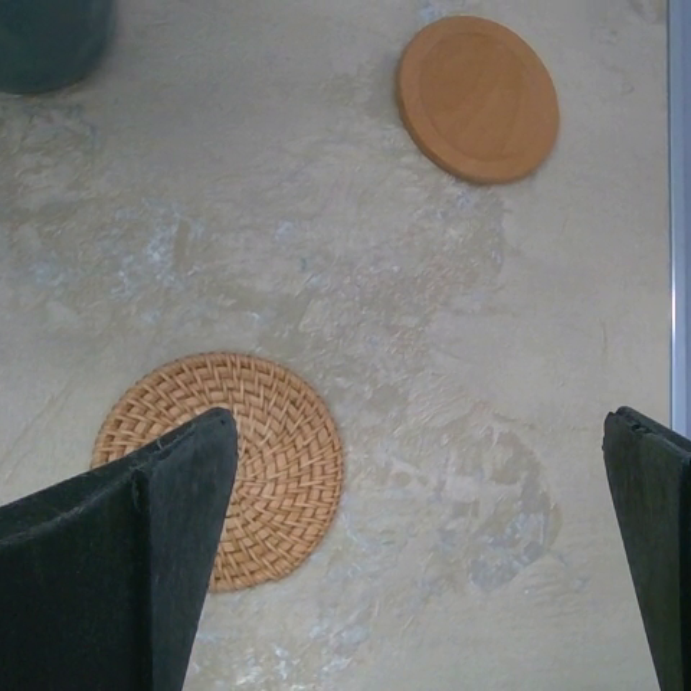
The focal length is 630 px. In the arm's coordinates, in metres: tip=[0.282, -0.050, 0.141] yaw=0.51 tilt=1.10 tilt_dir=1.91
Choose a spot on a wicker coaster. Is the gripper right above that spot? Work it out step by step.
Wicker coaster: pixel (290, 471)
Where the gripper would land: (325, 440)
Error right in the picture ≈ -0.014 m
Error up in the picture ≈ -0.013 m
Picture right, in the arm's axes = (cos(yaw), sin(yaw)) = (cos(0.51), sin(0.51)) = (0.873, 0.488)
Picture up, in the arm's axes = (-sin(yaw), cos(yaw)) = (-0.488, 0.873)
Move = error right × picture right + error up × picture up = -0.014 × (0.873, 0.488) + (-0.013) × (-0.488, 0.873) = (-0.006, -0.018) m
Goal = tip + move = (0.282, -0.050) + (-0.006, -0.018) = (0.276, -0.068) m
Distance to move = √((-0.006)² + (-0.018)²) = 0.019 m
Lined up (within 0.02 m)? 0.019 < 0.02, so yes
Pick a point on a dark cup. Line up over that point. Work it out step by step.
Dark cup: pixel (48, 56)
Where the gripper would land: (325, 440)
Error right in the picture ≈ -0.114 m
Error up in the picture ≈ 0.140 m
Picture right, in the arm's axes = (cos(yaw), sin(yaw)) = (cos(0.51), sin(0.51)) = (0.873, 0.488)
Picture up, in the arm's axes = (-sin(yaw), cos(yaw)) = (-0.488, 0.873)
Move = error right × picture right + error up × picture up = -0.114 × (0.873, 0.488) + 0.140 × (-0.488, 0.873) = (-0.168, 0.067) m
Goal = tip + move = (0.282, -0.050) + (-0.168, 0.067) = (0.114, 0.017) m
Distance to move = √((-0.168)² + 0.067²) = 0.181 m
Already lined up (within 0.02 m)? 0.181 ≥ 0.02, so no
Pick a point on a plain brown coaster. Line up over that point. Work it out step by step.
Plain brown coaster: pixel (475, 87)
Where the gripper would land: (325, 440)
Error right in the picture ≈ 0.071 m
Error up in the picture ≈ 0.180 m
Picture right, in the arm's axes = (cos(yaw), sin(yaw)) = (cos(0.51), sin(0.51)) = (0.873, 0.488)
Picture up, in the arm's axes = (-sin(yaw), cos(yaw)) = (-0.488, 0.873)
Move = error right × picture right + error up × picture up = 0.071 × (0.873, 0.488) + 0.180 × (-0.488, 0.873) = (-0.026, 0.192) m
Goal = tip + move = (0.282, -0.050) + (-0.026, 0.192) = (0.256, 0.142) m
Distance to move = √((-0.026)² + 0.192²) = 0.194 m
Already lined up (within 0.02 m)? 0.194 ≥ 0.02, so no
